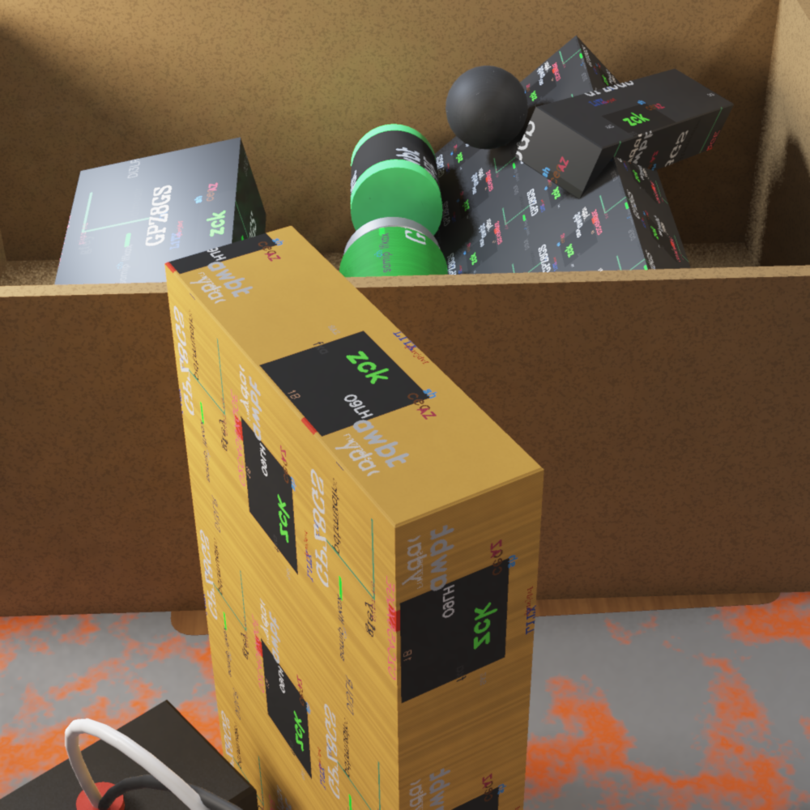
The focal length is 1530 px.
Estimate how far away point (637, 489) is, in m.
0.848
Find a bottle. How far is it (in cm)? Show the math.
Pixel: (395, 178)
Endpoints: (351, 179), (438, 179)
Size in pixels = 438 - 351 = 87 px
Physical size ~ 5.8 cm
Depth = focal length * physical size / size in pixels = 1530 * 5.8 / 87 = 102.0 cm
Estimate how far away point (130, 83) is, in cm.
111.1
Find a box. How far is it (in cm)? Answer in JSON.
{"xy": [351, 543], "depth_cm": 51.9}
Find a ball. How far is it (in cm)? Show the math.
Pixel: (486, 107)
Endpoints: (460, 138), (513, 75)
Size in pixels = sqrt((513 - 460)**2 + (138 - 75)**2) = 82 px
Physical size ~ 5.4 cm
Depth = focal length * physical size / size in pixels = 1530 * 5.4 / 82 = 100.8 cm
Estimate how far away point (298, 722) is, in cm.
64.4
